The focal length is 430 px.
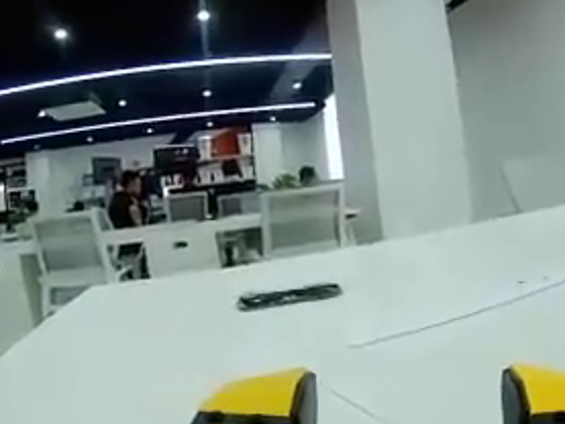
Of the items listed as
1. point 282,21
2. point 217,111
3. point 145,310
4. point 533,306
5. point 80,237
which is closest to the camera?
point 533,306

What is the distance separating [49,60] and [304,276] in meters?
4.90

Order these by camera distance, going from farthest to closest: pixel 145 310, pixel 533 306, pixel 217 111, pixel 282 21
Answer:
1. pixel 217 111
2. pixel 282 21
3. pixel 145 310
4. pixel 533 306

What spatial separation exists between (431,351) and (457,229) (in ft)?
2.48

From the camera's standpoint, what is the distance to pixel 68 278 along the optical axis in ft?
6.75

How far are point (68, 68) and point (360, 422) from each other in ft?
17.86

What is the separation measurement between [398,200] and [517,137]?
1.27 m

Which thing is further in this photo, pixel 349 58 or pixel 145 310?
pixel 349 58

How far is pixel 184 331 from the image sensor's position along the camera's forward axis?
0.57 m

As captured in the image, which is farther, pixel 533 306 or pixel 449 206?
pixel 449 206

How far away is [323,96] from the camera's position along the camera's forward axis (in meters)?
4.99

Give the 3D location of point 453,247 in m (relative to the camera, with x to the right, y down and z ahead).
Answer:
(0.348, 0.077, 0.835)

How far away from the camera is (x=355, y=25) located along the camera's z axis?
104.08 inches

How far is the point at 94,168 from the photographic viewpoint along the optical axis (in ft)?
16.61

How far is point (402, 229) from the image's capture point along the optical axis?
2.65 m

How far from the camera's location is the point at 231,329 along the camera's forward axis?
552mm

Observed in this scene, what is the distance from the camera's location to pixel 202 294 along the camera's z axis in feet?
2.57

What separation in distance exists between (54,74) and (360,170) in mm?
4026

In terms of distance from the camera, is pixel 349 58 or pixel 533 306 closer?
pixel 533 306

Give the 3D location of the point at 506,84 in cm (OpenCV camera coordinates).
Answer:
(177.4, -103.2, 302.3)

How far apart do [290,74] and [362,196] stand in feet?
9.16

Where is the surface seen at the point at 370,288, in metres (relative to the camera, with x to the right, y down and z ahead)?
(0.131, 0.118, 0.645)

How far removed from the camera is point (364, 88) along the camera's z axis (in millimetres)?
2649
